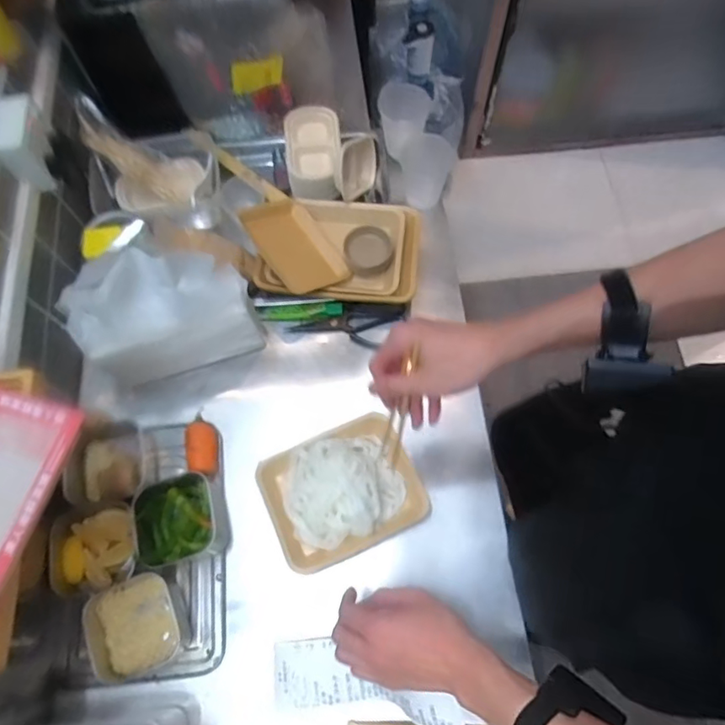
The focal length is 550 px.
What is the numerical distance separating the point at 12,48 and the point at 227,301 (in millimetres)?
471

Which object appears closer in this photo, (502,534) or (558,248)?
(502,534)

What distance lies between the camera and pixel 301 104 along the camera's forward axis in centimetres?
99.6

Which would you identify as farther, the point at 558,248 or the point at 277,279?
the point at 558,248

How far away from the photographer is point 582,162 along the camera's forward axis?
201.1cm

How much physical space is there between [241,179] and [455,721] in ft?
2.80

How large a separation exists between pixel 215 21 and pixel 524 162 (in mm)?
1470

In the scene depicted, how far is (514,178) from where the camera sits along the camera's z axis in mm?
1982

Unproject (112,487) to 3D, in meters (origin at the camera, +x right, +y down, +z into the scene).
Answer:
(-0.344, 0.173, 0.752)

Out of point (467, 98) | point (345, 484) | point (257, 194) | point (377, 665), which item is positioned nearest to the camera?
point (377, 665)

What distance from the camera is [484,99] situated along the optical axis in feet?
6.04

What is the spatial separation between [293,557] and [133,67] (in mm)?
810

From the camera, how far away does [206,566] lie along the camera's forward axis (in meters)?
0.74

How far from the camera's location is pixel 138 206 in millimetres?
924

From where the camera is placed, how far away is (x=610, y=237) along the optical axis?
1860 mm

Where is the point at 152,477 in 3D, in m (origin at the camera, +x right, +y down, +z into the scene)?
(-0.296, 0.162, 0.771)

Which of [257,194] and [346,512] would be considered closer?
[346,512]

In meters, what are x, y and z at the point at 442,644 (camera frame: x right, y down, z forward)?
(0.079, 0.278, 0.537)

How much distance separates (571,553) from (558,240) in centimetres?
150.4

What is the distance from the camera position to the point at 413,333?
0.53m

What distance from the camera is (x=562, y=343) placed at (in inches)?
19.14

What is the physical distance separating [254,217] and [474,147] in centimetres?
138.5

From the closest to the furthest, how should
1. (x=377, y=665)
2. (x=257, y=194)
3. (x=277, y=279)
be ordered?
(x=377, y=665), (x=277, y=279), (x=257, y=194)
